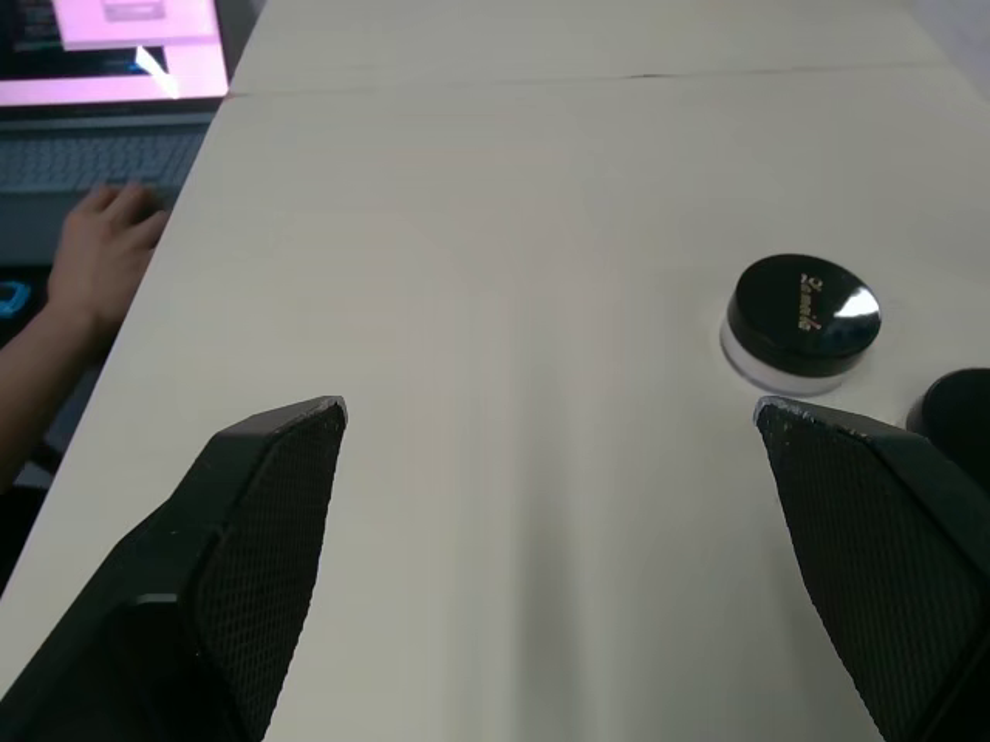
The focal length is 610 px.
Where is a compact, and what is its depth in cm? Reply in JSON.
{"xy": [802, 320], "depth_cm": 22.4}
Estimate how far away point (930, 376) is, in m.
0.231
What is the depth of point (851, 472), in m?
0.075
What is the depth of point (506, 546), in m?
0.206
